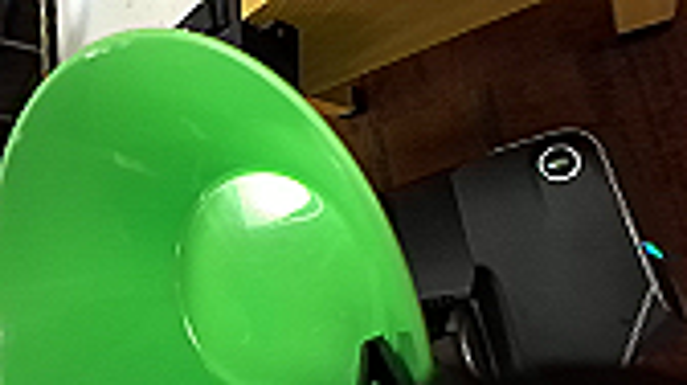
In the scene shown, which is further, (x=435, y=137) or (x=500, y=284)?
(x=435, y=137)

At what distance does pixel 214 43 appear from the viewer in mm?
128

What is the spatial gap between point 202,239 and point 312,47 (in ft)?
0.585

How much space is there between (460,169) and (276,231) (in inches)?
21.35

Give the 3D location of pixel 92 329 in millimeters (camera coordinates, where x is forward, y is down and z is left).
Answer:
(176, 66, 120)

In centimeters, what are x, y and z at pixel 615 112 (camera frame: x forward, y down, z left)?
(74.4, -16.0, -55.1)

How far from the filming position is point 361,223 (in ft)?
0.449

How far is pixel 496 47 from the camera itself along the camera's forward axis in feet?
2.902

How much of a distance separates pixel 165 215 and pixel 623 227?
56.1cm

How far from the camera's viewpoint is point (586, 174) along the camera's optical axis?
1.731 ft

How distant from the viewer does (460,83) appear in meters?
0.942

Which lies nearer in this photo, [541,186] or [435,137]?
[541,186]

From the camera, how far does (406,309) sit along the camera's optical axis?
115mm

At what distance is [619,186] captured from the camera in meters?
0.532

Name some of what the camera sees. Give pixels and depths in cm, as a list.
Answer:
- lime bowl (194, 227): 19.3 cm

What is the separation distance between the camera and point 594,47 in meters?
0.764

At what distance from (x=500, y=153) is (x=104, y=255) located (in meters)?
0.582

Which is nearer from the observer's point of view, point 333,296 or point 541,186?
point 333,296
